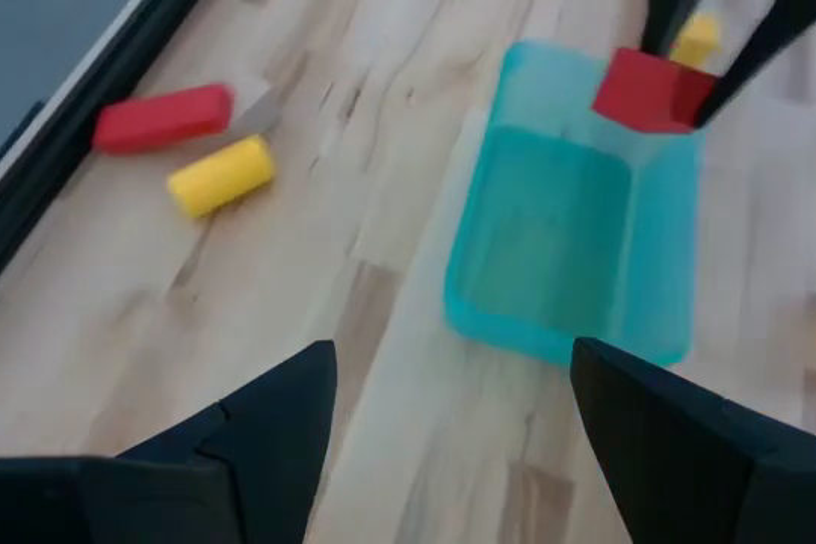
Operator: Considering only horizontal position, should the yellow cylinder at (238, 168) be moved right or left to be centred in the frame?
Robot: Right.
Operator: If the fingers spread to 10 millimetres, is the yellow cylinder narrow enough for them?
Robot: No.
